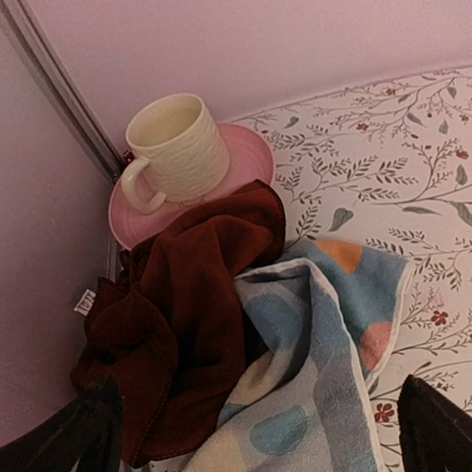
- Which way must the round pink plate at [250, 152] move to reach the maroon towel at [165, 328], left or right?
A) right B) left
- B
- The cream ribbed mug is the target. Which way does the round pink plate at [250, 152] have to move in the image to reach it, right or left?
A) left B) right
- A
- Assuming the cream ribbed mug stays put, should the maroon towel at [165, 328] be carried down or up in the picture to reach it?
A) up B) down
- A
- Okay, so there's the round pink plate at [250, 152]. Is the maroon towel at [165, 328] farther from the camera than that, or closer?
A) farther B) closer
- B
